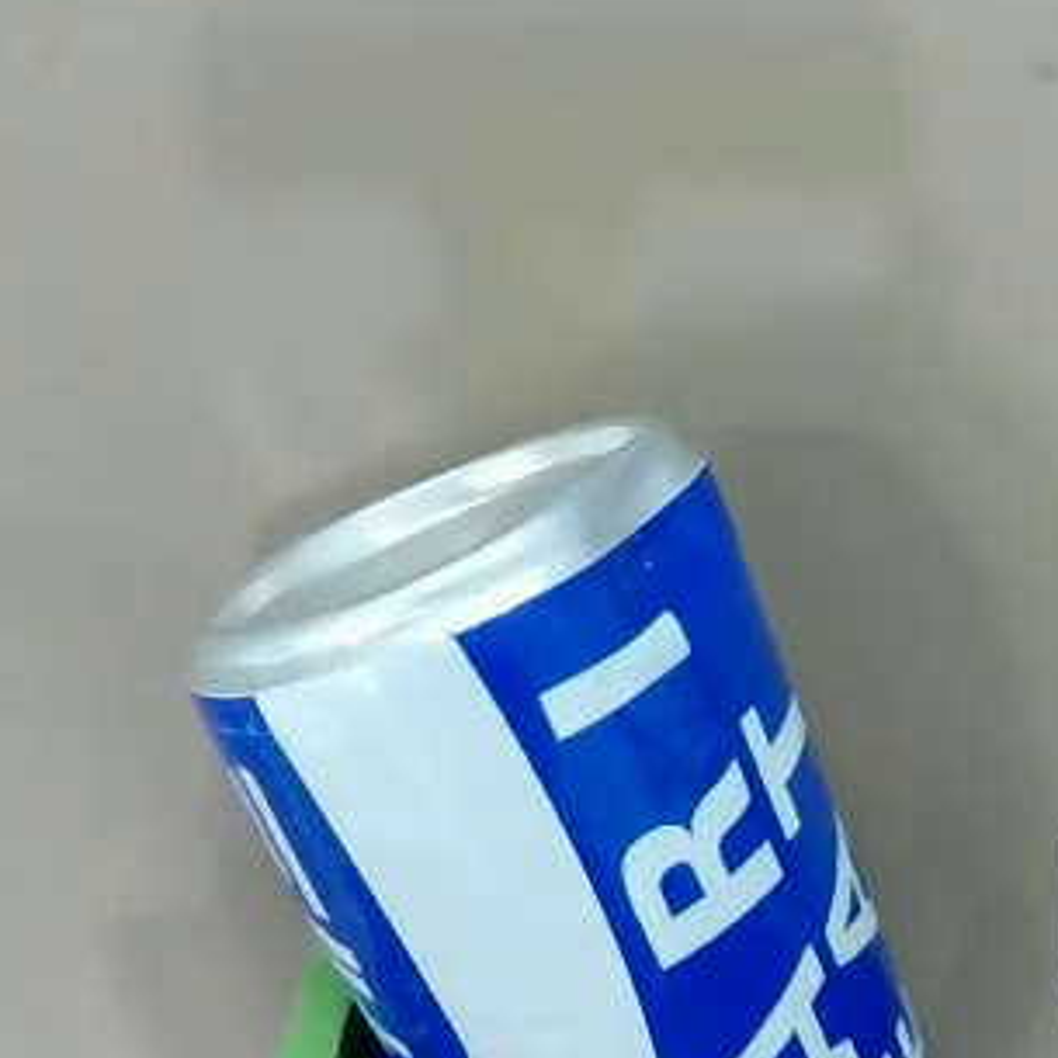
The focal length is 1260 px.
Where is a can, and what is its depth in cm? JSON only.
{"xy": [501, 712], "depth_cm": 9.3}
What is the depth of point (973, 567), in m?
0.149
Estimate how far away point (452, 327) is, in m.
0.137
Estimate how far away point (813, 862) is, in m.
0.111
